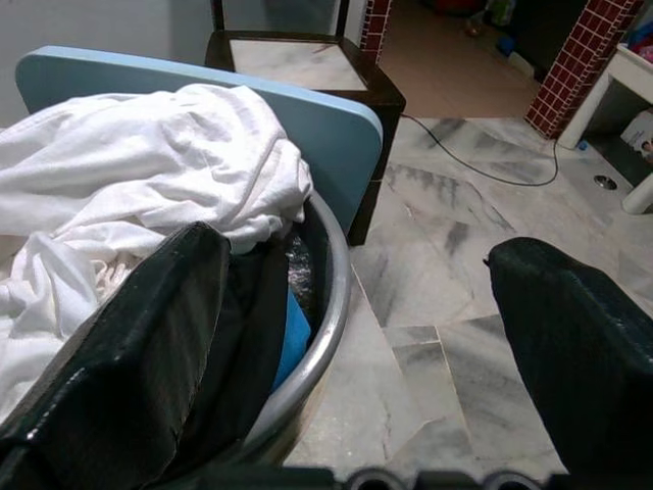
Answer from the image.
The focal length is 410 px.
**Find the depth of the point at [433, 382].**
The camera is separated from the point at [433, 382] by 91.4 cm.

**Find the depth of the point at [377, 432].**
The camera is separated from the point at [377, 432] by 83.1 cm.

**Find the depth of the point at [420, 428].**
The camera is separated from the point at [420, 428] by 84.6 cm.

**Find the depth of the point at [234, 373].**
The camera is separated from the point at [234, 373] by 24.0 cm.

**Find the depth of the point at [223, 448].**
The camera is separated from the point at [223, 448] by 22.0 cm.

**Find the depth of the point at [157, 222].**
The camera is separated from the point at [157, 222] by 28.7 cm.

